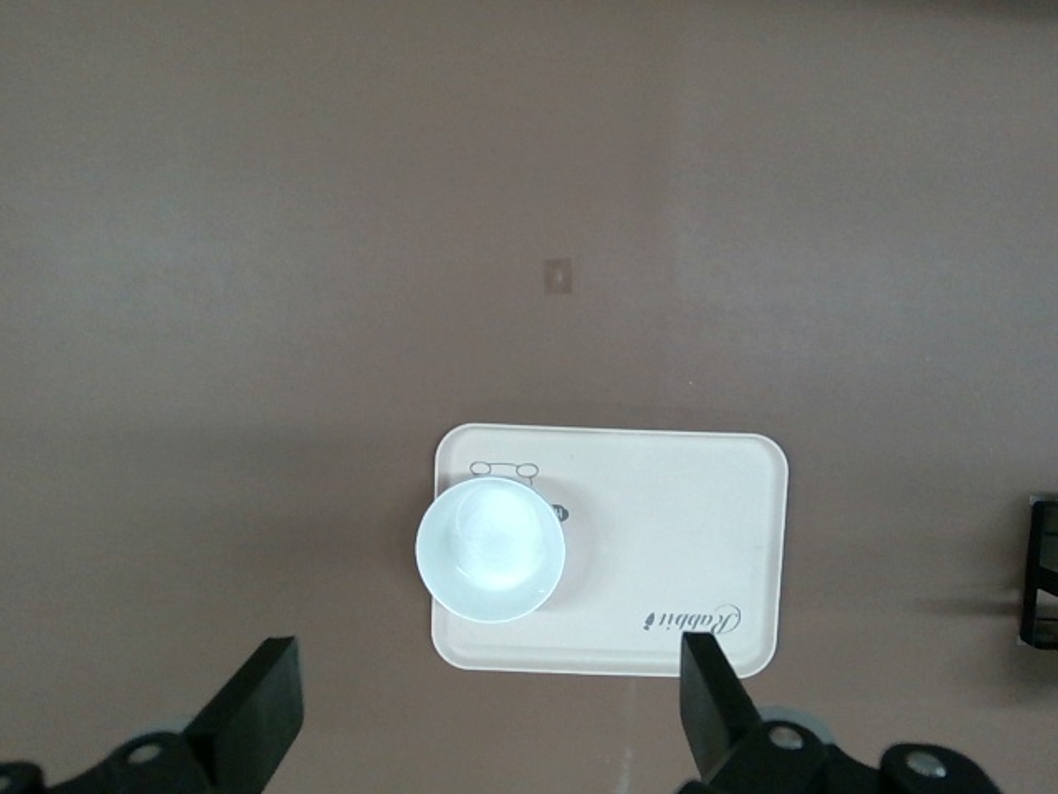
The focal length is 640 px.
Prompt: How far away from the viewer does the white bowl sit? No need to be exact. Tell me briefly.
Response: It's roughly 55 cm from the lens.

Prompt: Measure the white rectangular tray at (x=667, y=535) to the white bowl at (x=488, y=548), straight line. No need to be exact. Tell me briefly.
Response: Looks like 16 cm.

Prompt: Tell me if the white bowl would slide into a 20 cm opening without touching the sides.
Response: yes

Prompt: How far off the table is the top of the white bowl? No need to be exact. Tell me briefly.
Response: It reaches 5 cm.

